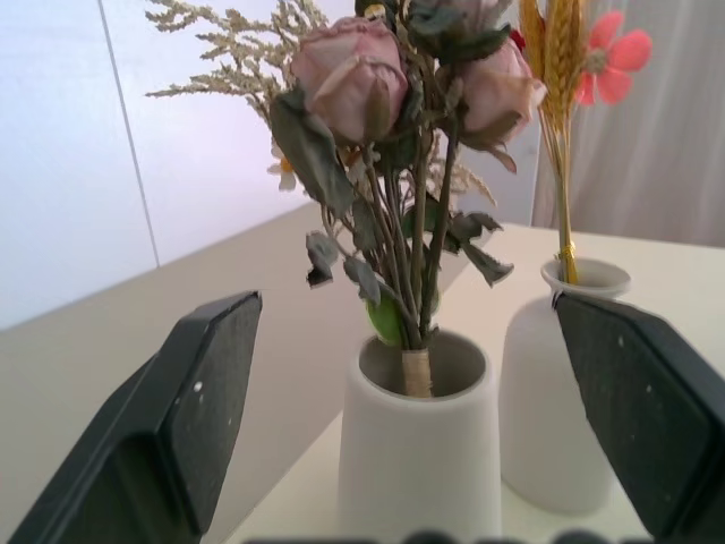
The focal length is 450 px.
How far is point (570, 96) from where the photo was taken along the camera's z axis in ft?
0.780

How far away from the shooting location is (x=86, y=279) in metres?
0.533

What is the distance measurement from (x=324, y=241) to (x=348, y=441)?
8.0 cm

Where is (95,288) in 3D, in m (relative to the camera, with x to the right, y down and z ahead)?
(-0.331, 0.016, 0.548)

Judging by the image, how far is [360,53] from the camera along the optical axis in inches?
5.31

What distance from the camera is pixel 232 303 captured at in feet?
0.294

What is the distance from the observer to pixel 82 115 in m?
0.500

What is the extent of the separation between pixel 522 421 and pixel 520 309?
6.4 centimetres

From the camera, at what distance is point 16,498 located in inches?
11.00

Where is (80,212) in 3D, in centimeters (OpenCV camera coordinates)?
(-32.9, -7.4, 51.6)

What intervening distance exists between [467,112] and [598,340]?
0.359 feet

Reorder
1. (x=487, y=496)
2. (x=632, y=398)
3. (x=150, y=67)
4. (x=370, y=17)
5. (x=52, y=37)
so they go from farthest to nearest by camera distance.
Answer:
(x=150, y=67)
(x=52, y=37)
(x=487, y=496)
(x=370, y=17)
(x=632, y=398)

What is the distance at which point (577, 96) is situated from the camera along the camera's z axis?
0.239 meters

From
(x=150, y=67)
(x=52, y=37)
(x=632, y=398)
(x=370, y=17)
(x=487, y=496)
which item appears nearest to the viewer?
(x=632, y=398)

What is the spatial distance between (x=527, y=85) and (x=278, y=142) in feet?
0.302

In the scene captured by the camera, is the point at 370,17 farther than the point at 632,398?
Yes

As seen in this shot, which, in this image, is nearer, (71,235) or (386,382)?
(386,382)

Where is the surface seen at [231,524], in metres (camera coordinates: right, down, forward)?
(-0.077, 0.146, 0.260)

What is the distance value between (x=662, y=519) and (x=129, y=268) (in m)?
0.626

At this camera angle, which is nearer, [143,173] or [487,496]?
[487,496]

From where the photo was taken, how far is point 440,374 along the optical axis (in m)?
0.189

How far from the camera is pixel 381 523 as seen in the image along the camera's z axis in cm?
17.1

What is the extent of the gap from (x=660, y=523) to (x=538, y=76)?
232mm
